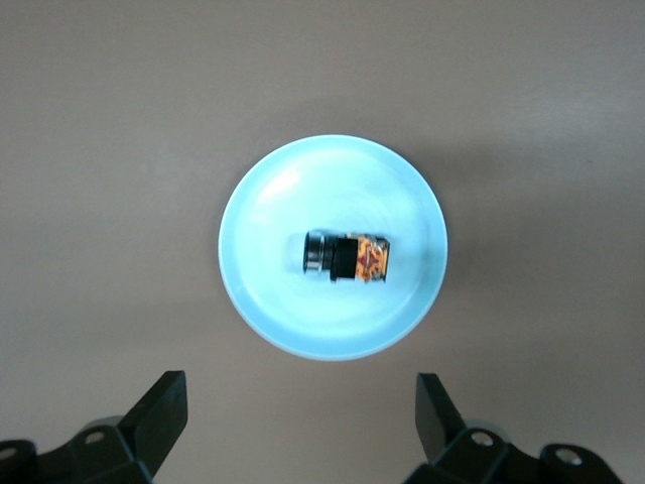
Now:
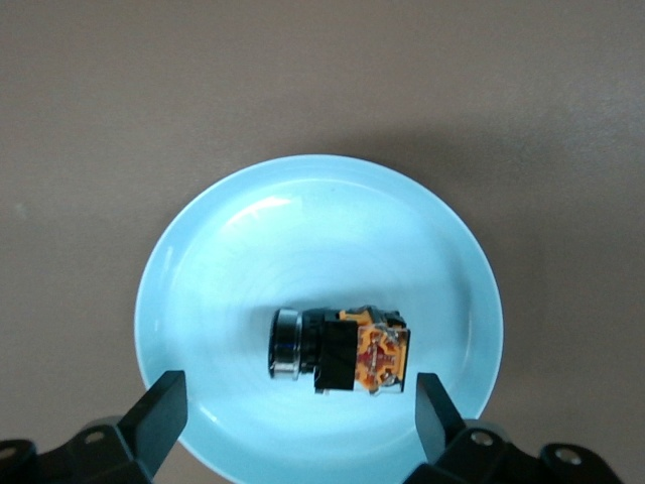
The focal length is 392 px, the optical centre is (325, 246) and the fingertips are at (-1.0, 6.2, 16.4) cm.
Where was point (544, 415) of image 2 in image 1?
[475, 309]
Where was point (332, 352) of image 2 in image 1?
[342, 256]
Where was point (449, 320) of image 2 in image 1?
[416, 242]
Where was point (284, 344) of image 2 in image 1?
[313, 252]
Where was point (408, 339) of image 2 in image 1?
[388, 248]
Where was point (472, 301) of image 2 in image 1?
[429, 231]
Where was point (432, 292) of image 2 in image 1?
[406, 225]
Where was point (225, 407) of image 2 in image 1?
[272, 294]
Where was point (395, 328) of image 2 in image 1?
[381, 242]
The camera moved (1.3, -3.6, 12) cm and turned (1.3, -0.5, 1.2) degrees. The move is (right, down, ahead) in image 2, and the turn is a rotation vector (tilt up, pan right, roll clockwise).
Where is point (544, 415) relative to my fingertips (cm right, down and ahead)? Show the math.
Match in image 1: (475, 309)
Lens distortion: small
Corrected for the turn = (475, 309) rotated by (-1.3, 0.5, -1.2) degrees = (481, 315)
Disparity in y = 315 - 415 = -100 px
Pixels from centre = 315 - 246 = 69 px
Depth = (focal length * move down - pixels from centre * move ahead) / disparity = (392 * (-3.6) - 69 * 12) / (-100) = (-1411.2 - 828) / (-100) = -2239.2 / (-100) = 22.4 cm
Right of the camera ~ 12.7 cm
Down from the camera ~ 9.8 cm
From the fingertips = (right, down, depth) - fingertips = (12.7, 9.8, 22.4) - (-1.0, 6.2, 16.4) = (13.7, 3.6, 6.0) cm
Would closing now pinch that exact spot? no
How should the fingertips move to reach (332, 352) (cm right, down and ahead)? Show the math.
Match in image 1: (342, 256)
Lens distortion: small
Corrected for the turn = (342, 256) rotated by (-1.3, 0.5, -1.2) degrees = (346, 265)
Disparity in y = 265 - 352 = -87 px
Pixels from centre = 265 - 246 = 19 px
Depth = (focal length * move down - pixels from centre * move ahead) / disparity = (392 * (-3.6) - 19 * 12) / (-87) = (-1411.2 - 228) / (-87) = -1639.2 / (-87) = 18.8 cm
Right of the camera = (x - centre x) * depth / focal length = (332 - 325) * 18.8 / 392 = 0.3 cm
Down from the camera = (y - centre y) * depth / focal length = (352 - 246) * 18.8 / 392 = 5.1 cm
From the fingertips = (right, down, depth) - fingertips = (0.3, 5.1, 18.8) - (-1.0, 6.2, 16.4) = (1.3, -1.1, 2.4) cm
Would closing now pinch that exact spot? no
